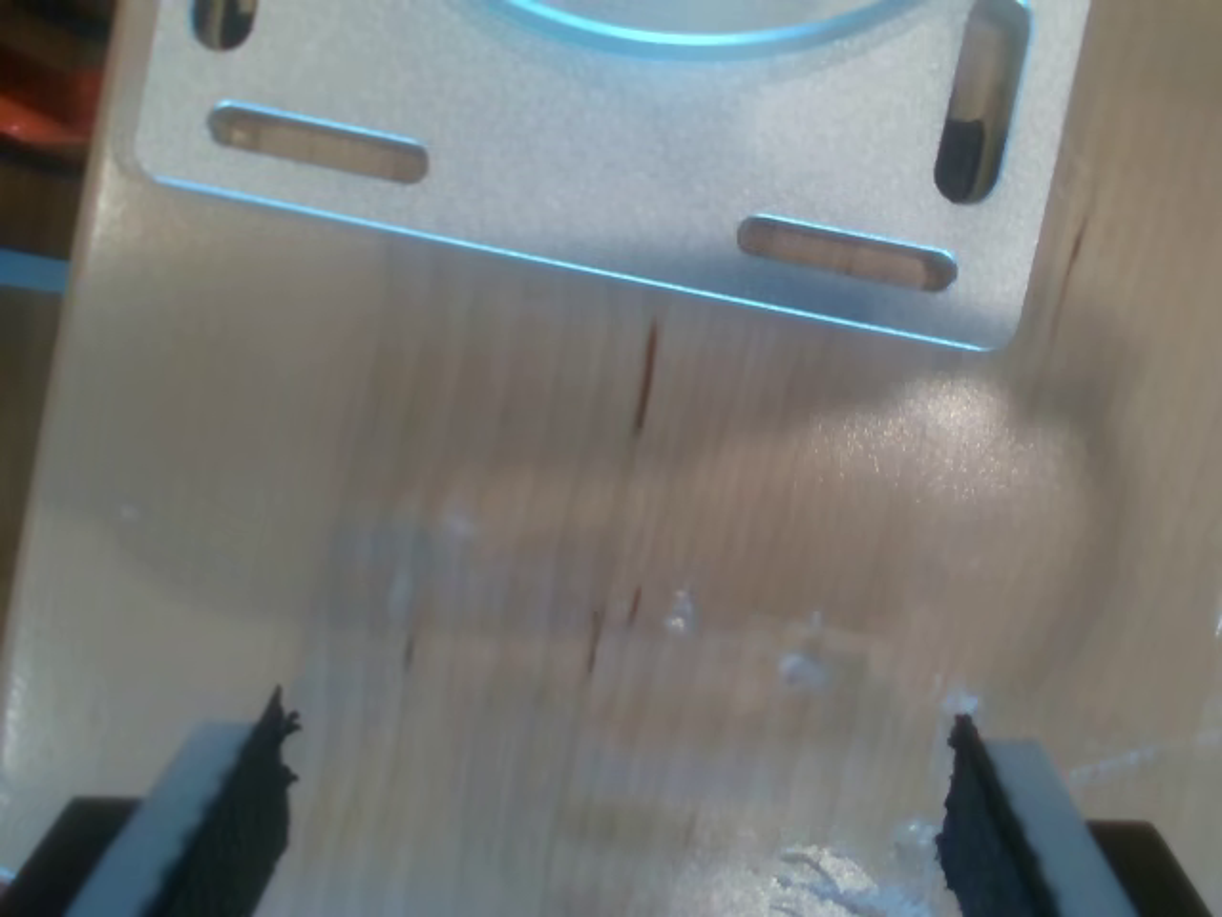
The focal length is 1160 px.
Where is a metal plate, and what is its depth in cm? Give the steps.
Position in the image: (583, 153)
Edges: (149, 173), (1051, 173)
Apparent size = 1051 - 149 = 902 px
Actual size: about 12.4 cm
Distance from the camera = focal length * actual size / apparent size = 1160 * 12.4 / 902 = 15.9 cm
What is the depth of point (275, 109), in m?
0.160
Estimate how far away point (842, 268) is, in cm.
16.5
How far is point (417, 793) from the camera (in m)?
0.173
